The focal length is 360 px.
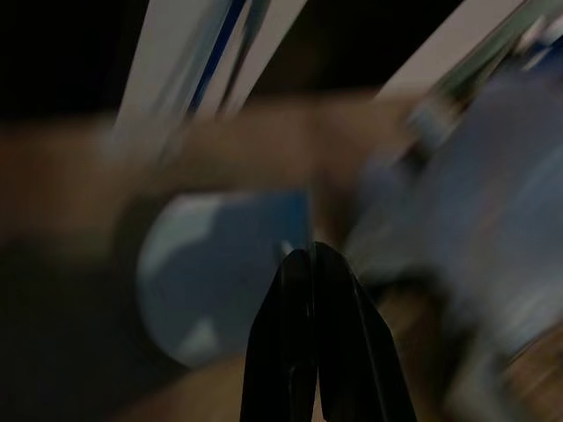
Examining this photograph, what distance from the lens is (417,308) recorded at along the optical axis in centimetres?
20.1

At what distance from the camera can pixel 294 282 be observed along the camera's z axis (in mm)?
85

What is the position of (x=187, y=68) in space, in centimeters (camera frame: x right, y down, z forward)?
(-18.8, -27.5, 71.3)

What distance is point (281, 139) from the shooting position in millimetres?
267

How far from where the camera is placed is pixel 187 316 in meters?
0.142

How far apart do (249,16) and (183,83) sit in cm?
19.8

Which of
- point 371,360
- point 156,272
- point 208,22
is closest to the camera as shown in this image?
point 371,360

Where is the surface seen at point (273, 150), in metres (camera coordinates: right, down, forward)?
(-0.007, -0.040, 0.256)

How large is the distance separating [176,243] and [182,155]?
0.248ft

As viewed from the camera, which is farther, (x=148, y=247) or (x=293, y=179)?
(x=293, y=179)

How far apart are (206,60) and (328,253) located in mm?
720

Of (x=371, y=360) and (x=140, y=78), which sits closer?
(x=371, y=360)

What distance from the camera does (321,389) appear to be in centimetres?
7.2

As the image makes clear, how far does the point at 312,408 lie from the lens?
6.9 cm

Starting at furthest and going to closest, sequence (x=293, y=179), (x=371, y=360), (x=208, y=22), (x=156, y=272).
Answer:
1. (x=208, y=22)
2. (x=293, y=179)
3. (x=156, y=272)
4. (x=371, y=360)

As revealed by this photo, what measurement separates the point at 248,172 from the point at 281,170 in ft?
0.091

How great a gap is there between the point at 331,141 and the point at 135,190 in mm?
167

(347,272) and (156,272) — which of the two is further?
(156,272)

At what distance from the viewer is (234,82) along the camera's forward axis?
72.3 centimetres

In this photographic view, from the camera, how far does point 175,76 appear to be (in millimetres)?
713

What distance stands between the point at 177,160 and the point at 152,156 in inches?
0.57

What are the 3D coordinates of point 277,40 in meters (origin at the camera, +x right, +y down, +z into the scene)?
(-0.011, -0.373, 0.807)

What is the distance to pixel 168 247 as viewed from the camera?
15.5cm
